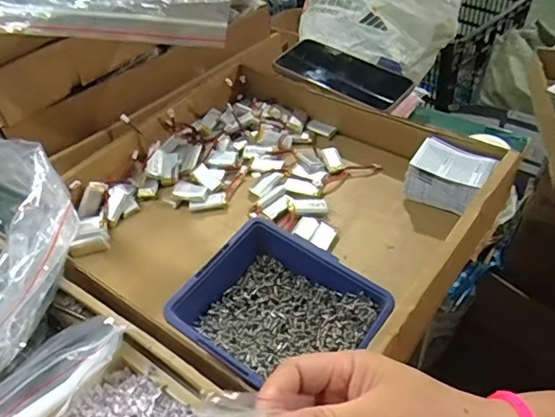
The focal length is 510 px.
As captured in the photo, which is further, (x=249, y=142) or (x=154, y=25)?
(x=249, y=142)

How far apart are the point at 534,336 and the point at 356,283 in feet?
2.30

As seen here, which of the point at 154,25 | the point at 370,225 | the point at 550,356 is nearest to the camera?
the point at 154,25

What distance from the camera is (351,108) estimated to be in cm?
58.8

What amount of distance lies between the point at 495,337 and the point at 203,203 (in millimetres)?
730

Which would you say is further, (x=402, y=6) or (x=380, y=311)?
(x=402, y=6)

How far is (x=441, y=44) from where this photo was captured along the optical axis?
138.8cm

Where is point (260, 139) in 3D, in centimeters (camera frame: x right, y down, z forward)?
(-2.1, -8.2, 61.1)

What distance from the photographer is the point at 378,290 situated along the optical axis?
40.1 centimetres

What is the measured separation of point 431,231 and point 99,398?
0.33 meters

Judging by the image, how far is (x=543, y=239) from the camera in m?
0.84

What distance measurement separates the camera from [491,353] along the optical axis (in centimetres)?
102.4

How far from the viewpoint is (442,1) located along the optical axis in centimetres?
126.8

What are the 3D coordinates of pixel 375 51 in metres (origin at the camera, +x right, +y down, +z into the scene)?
(0.244, -0.391, 1.269)

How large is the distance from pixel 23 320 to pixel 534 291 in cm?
82.5

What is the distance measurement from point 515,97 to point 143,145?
1.16m

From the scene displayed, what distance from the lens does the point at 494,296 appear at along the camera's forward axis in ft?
3.17

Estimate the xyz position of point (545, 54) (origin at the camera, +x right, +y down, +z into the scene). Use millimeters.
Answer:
(468, -269, 888)

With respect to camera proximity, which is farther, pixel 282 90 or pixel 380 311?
pixel 282 90

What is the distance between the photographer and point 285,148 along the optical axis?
0.60 m

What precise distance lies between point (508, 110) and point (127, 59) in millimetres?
1143

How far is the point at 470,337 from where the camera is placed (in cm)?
104.0

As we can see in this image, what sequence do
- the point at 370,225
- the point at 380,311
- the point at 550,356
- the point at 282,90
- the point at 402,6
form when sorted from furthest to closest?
the point at 402,6, the point at 550,356, the point at 282,90, the point at 370,225, the point at 380,311
